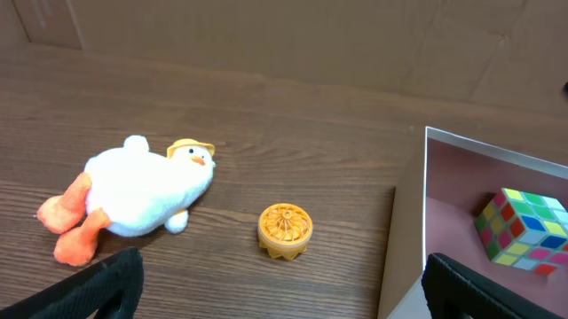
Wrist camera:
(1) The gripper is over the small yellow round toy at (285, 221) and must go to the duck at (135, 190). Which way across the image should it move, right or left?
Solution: Left.
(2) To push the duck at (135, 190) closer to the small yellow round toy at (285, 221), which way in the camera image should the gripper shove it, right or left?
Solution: Right.
